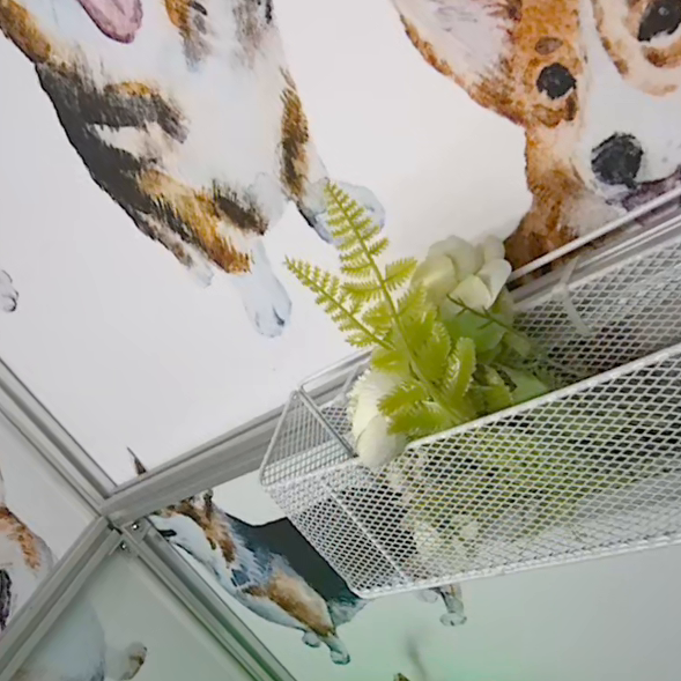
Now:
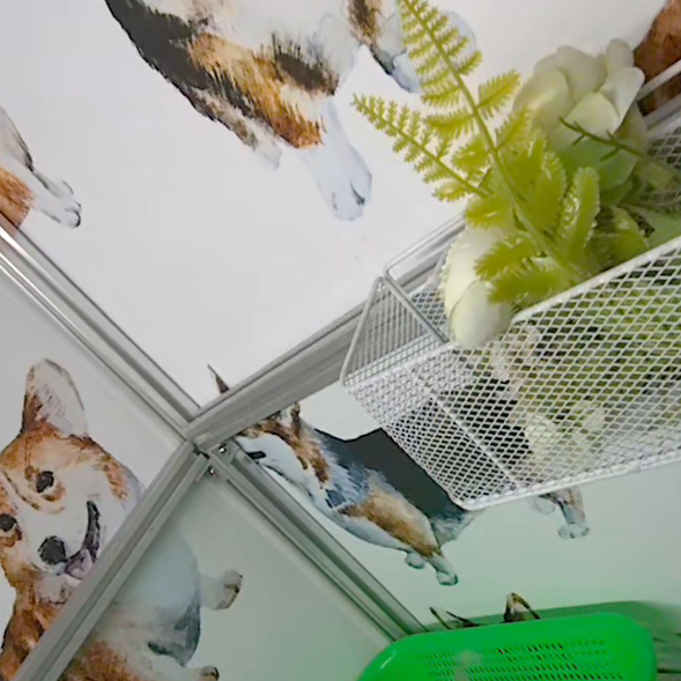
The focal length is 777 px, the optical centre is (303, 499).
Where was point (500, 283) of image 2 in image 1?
[397, 419]
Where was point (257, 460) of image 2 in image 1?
[167, 538]
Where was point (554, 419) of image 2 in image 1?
[437, 527]
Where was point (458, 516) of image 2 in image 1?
[352, 601]
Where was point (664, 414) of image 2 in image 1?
[523, 530]
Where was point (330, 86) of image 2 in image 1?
[260, 227]
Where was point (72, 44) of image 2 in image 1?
[28, 158]
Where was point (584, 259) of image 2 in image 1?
[463, 405]
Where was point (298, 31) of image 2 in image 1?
[236, 181]
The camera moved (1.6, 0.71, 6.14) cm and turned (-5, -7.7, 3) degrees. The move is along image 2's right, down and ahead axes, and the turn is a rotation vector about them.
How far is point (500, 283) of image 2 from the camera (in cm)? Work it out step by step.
Same point in image 1: (397, 419)
Lens distortion: small, but non-square pixels can throw off triangulation
Depth ~ 32.4 cm
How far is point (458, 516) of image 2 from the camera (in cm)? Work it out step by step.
Same point in image 1: (352, 601)
Lens distortion: small, but non-square pixels can throw off triangulation
Depth ~ 73.6 cm
